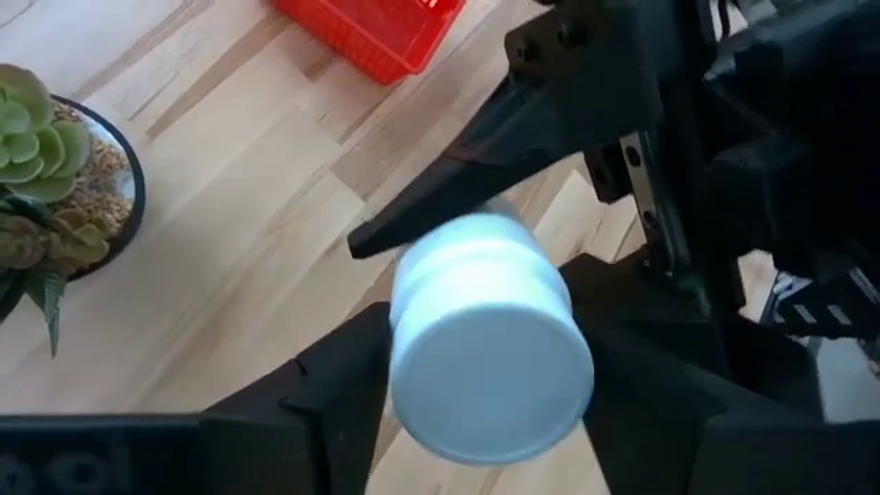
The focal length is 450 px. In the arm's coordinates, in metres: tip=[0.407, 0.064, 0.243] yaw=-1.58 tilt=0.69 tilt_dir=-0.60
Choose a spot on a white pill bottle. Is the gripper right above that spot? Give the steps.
White pill bottle: pixel (490, 355)
Going straight down, the gripper lands at: (319, 341)
Error right in the picture ≈ -0.016 m (as if seen from straight overhead; perspective puts the point's pixel right of the landing spot)
Error up in the picture ≈ -0.006 m
Picture right, in the arm's axes = (cos(yaw), sin(yaw)) = (cos(-1.58), sin(-1.58)) = (-0.009, -1.000)
Picture up, in the arm's axes = (-sin(yaw), cos(yaw)) = (1.000, -0.009)
Move = error right × picture right + error up × picture up = -0.016 × (-0.009, -1.000) + (-0.006) × (1.000, -0.009) = (-0.006, 0.016) m
Target = tip + move = (0.407, 0.064) + (-0.006, 0.016) = (0.401, 0.080) m
Distance to move = √((-0.006)² + 0.016²) = 0.017 m
Lined up (within 0.02 m)? 0.017 < 0.02, so yes
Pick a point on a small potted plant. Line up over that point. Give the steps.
Small potted plant: pixel (72, 176)
Going straight down, the gripper lands at: (319, 341)
Error right in the picture ≈ -0.138 m
Error up in the picture ≈ 0.079 m
Picture right, in the arm's axes = (cos(yaw), sin(yaw)) = (cos(-1.58), sin(-1.58)) = (-0.009, -1.000)
Picture up, in the arm's axes = (-sin(yaw), cos(yaw)) = (1.000, -0.009)
Move = error right × picture right + error up × picture up = -0.138 × (-0.009, -1.000) + 0.079 × (1.000, -0.009) = (0.080, 0.137) m
Target = tip + move = (0.407, 0.064) + (0.080, 0.137) = (0.487, 0.201) m
Distance to move = √(0.080² + 0.137²) = 0.159 m
Lined up to begin with (within 0.02 m)? 0.159 ≥ 0.02, so no
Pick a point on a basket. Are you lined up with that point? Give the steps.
Basket: pixel (387, 21)
Going straight down, the gripper lands at: (319, 341)
Error right in the picture ≈ 0.039 m
Error up in the picture ≈ 0.265 m
Picture right, in the arm's axes = (cos(yaw), sin(yaw)) = (cos(-1.58), sin(-1.58)) = (-0.009, -1.000)
Picture up, in the arm's axes = (-sin(yaw), cos(yaw)) = (1.000, -0.009)
Move = error right × picture right + error up × picture up = 0.039 × (-0.009, -1.000) + 0.265 × (1.000, -0.009) = (0.265, -0.041) m
Target = tip + move = (0.407, 0.064) + (0.265, -0.041) = (0.672, 0.023) m
Distance to move = √(0.265² + (-0.041)²) = 0.268 m
Lined up (within 0.02 m)? 0.268 ≥ 0.02, so no
